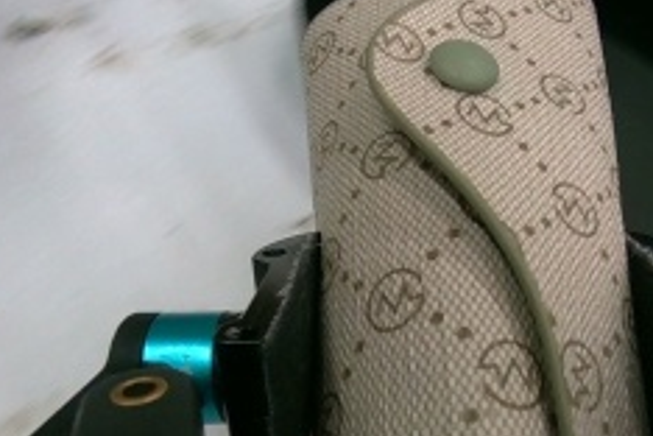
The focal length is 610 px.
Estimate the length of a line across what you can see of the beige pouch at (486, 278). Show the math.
Real size ≈ 4.8 cm
Opposite edges: (325, 281), (627, 276)
Apparent size = √((627 − 325)² + (281 − 276)²) = 302 px
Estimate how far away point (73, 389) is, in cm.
16.7
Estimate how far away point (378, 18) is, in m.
0.11
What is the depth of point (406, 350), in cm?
8.4
